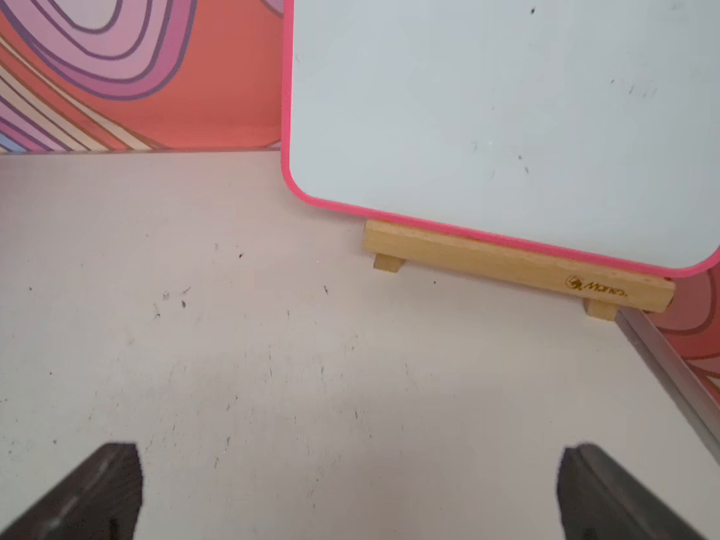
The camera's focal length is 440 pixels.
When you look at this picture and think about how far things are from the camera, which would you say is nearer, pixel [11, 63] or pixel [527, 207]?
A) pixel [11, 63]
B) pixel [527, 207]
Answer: B)
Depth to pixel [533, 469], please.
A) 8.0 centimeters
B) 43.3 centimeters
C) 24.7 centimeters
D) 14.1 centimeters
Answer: C)
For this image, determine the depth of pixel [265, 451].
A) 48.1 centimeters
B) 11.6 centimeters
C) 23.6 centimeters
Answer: C)
